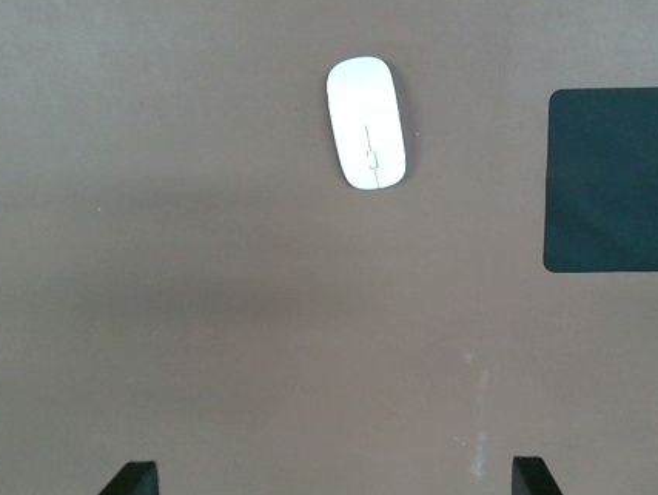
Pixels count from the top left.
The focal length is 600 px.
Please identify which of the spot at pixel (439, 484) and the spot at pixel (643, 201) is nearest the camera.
spot at pixel (643, 201)
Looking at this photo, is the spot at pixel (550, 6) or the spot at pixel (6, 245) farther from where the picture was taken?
spot at pixel (6, 245)
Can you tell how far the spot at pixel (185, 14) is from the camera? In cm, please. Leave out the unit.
51.8
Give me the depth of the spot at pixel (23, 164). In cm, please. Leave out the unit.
57.6
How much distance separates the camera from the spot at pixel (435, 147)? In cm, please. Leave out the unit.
51.8
